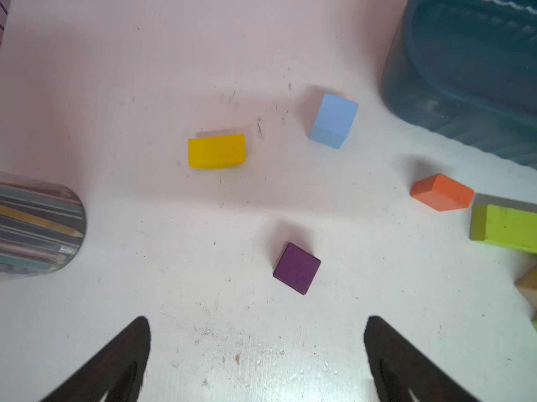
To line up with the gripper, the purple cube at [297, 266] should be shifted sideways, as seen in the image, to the left.
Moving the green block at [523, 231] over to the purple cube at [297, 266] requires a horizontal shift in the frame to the left.
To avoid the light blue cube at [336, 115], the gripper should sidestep left.
